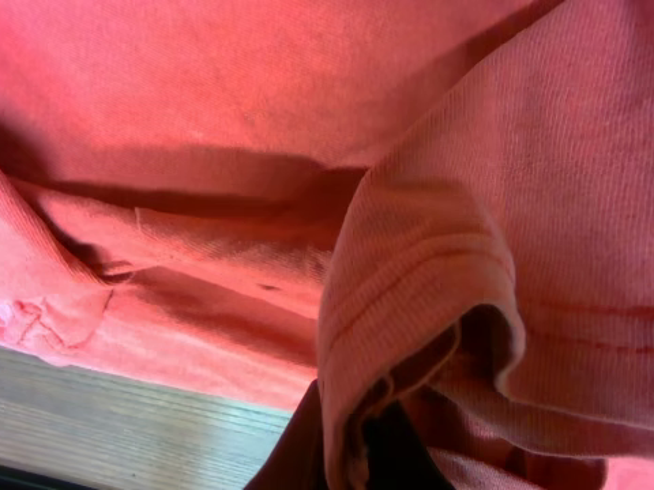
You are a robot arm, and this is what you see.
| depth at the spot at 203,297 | 0.170 m |
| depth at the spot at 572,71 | 0.104 m |
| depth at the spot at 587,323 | 0.128 m |
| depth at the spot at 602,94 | 0.105 m |
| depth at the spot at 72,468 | 0.297 m |
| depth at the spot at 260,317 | 0.169 m |
